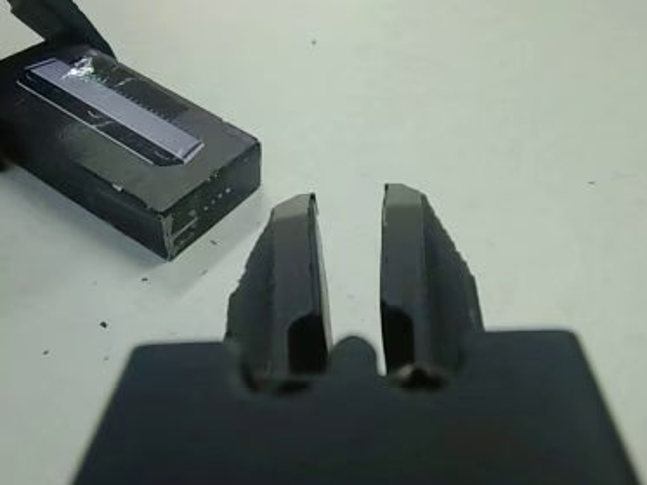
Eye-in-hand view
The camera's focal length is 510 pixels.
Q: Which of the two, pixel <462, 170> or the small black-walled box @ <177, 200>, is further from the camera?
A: Pixel <462, 170>
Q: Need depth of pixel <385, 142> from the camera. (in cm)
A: 26.3 cm
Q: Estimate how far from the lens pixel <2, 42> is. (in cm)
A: 28.6 cm
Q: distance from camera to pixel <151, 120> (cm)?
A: 21.6 cm
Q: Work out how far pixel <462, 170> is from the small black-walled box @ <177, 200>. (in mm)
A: 140 mm
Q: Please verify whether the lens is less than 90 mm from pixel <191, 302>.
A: No
